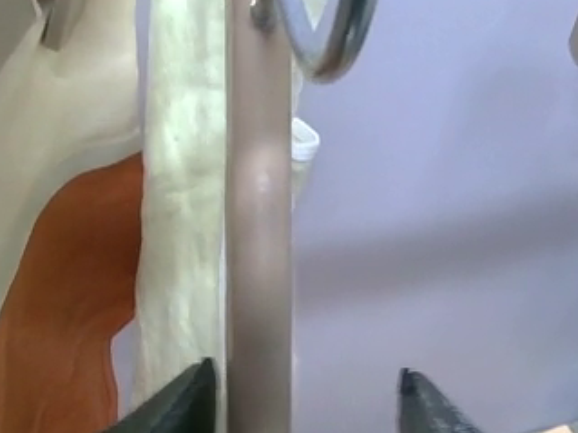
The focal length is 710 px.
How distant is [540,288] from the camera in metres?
0.52

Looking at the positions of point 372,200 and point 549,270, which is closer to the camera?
point 372,200

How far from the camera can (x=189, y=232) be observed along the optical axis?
16.1cm

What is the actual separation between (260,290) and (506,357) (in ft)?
1.61

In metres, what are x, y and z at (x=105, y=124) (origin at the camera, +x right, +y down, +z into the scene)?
(-0.054, -0.027, 0.221)

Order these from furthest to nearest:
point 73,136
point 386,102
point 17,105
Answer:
1. point 386,102
2. point 73,136
3. point 17,105

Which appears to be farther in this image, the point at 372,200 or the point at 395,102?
the point at 372,200

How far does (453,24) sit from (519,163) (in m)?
0.11

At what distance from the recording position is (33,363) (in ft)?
0.76

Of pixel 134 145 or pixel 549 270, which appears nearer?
pixel 134 145

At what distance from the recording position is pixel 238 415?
5.30 inches

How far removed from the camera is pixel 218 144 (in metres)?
0.16

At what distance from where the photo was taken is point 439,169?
0.41 metres

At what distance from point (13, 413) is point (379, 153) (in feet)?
0.78

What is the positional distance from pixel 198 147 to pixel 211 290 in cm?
3.2

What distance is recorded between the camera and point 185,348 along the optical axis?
0.524 ft

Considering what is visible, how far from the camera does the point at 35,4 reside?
157mm

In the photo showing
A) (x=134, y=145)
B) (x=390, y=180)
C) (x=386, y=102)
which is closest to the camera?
(x=134, y=145)

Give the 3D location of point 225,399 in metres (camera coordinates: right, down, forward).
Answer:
(-0.013, 0.039, 0.148)

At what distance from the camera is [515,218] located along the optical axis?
1.512 ft

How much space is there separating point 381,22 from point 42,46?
7.43 inches

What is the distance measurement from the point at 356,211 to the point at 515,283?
168mm

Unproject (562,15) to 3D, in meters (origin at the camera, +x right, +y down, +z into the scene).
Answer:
(0.140, -0.102, 0.366)
